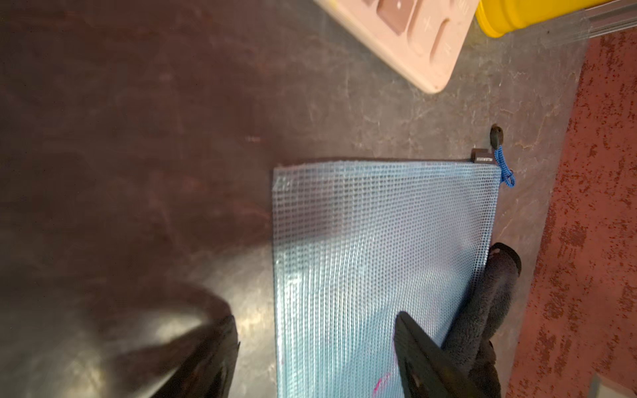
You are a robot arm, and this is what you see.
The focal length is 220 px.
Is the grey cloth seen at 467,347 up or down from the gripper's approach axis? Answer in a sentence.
In the tool frame, the vertical direction toward the grey cloth seen at 467,347 is down.
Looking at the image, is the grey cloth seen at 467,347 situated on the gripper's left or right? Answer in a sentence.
To bring the tool in line with the grey cloth seen at 467,347, nudge it right.
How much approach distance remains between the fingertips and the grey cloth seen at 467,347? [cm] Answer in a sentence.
The along-axis distance from the fingertips to the grey cloth seen at 467,347 works out to 7.4 cm.
